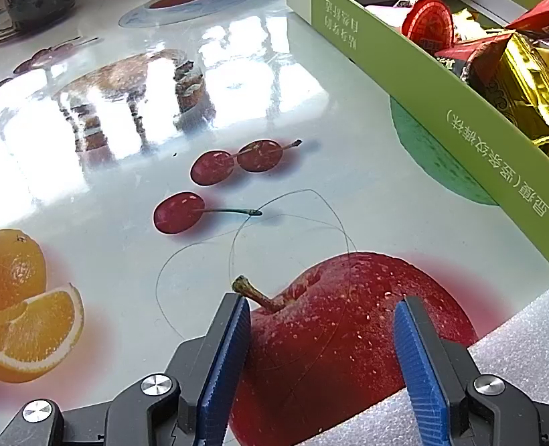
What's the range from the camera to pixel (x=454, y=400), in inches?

Somewhere near 2.7 inches.

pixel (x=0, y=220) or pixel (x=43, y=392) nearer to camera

Pixel (x=43, y=392), by the look of it.

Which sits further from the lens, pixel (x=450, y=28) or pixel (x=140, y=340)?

The farther one is pixel (x=450, y=28).

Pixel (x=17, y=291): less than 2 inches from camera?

no

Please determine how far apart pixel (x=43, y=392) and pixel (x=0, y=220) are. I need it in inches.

The distance is about 3.4 inches.

